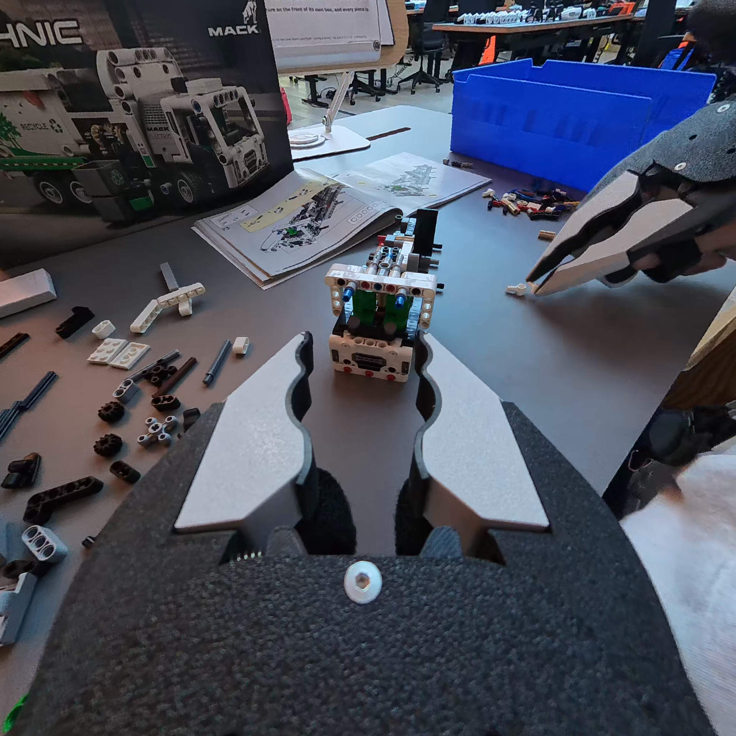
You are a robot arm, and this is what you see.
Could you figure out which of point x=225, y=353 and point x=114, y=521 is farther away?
Point x=225, y=353.
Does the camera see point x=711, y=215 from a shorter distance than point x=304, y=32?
Yes.
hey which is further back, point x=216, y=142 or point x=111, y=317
Point x=216, y=142.
